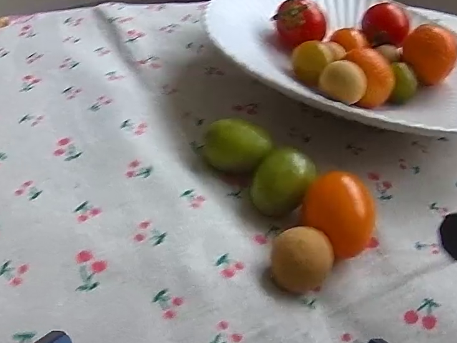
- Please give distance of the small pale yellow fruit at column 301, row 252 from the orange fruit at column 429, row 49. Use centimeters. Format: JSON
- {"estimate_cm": 18.8}
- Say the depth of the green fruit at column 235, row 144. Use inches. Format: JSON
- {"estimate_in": 8.6}
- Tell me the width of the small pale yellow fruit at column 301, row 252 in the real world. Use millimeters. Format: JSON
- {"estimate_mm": 25}
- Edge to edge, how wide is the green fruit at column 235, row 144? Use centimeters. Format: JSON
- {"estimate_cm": 3.3}
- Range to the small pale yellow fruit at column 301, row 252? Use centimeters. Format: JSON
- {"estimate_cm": 17.7}
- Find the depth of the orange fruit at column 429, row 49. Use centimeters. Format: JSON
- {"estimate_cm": 26.4}
